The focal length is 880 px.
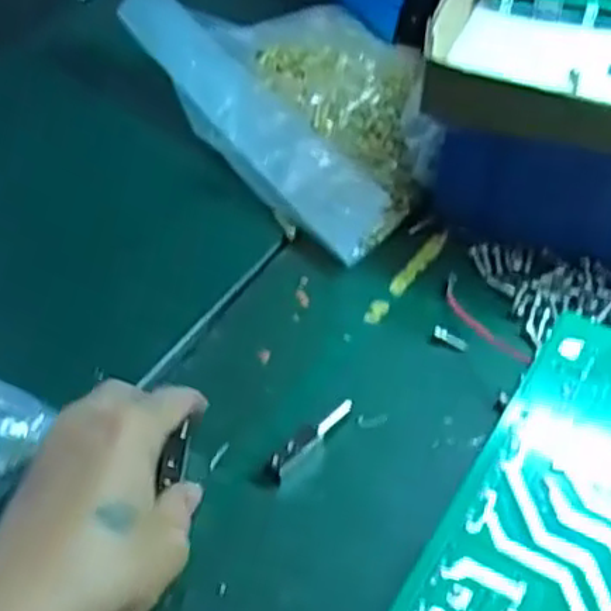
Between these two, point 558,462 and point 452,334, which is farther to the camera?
point 452,334

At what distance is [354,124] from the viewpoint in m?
0.53

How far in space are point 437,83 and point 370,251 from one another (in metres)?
0.10

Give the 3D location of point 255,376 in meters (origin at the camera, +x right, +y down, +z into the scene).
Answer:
(-0.025, 0.036, 0.445)

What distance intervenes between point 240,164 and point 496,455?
0.26 m

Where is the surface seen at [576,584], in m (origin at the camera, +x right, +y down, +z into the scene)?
(0.100, 0.103, 0.321)

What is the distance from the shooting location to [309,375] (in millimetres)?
447

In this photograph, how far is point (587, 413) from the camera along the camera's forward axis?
370 mm

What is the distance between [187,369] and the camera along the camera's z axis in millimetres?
448

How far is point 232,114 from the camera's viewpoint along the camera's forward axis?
1.770 ft

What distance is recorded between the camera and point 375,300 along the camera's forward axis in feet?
1.56

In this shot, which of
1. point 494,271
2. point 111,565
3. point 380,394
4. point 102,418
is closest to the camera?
point 111,565

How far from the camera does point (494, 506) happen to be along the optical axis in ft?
1.12

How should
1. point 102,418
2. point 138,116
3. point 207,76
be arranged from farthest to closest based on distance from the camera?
point 138,116 > point 207,76 > point 102,418

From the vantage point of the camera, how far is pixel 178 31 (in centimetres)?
55.6

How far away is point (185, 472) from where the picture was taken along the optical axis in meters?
0.40

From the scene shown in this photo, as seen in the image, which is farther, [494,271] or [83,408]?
[494,271]

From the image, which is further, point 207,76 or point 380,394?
point 207,76

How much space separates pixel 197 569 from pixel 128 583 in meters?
0.07

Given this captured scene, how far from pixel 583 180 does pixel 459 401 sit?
146 mm

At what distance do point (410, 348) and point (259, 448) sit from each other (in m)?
0.10

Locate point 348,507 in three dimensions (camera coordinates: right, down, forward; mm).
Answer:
(20, 93, 401)

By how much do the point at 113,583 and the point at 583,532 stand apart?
177 millimetres
